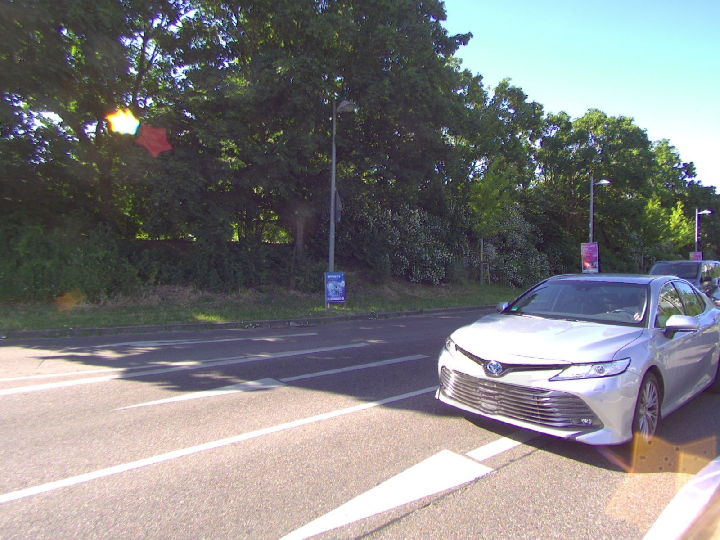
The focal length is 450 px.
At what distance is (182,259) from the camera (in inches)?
557

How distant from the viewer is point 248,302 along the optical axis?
13.7 meters

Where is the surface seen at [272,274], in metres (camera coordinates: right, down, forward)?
(-3.25, 0.16, 16.40)

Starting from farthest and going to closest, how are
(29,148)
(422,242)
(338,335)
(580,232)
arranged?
(580,232), (422,242), (29,148), (338,335)

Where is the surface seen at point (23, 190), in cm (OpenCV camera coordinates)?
(-1076, -244, 1378)

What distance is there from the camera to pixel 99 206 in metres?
15.2

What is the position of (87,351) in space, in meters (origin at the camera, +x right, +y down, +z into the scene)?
(-4.71, 1.35, 7.52)

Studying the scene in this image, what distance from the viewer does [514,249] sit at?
27.1m

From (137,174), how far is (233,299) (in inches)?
175

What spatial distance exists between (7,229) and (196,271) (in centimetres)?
550

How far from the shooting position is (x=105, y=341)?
8.52 metres

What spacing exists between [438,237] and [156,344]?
16800 millimetres

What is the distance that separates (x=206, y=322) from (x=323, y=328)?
2844mm

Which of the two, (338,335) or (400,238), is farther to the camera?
(400,238)

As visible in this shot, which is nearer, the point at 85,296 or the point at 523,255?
the point at 85,296

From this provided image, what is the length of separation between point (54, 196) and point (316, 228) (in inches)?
375

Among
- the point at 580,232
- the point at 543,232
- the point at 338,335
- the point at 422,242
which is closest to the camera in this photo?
the point at 338,335

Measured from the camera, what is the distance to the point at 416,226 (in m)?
21.4

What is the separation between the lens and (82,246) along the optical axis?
41.4 feet

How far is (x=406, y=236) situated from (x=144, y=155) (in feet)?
40.1

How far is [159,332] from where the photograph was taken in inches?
382

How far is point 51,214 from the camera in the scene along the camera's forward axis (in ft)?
45.3

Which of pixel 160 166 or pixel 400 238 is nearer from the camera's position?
pixel 160 166
